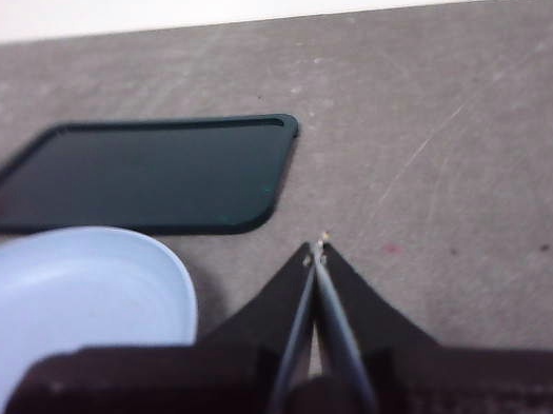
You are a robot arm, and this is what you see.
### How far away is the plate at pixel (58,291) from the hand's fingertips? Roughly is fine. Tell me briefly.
Around 25 centimetres to the plate at pixel (58,291).

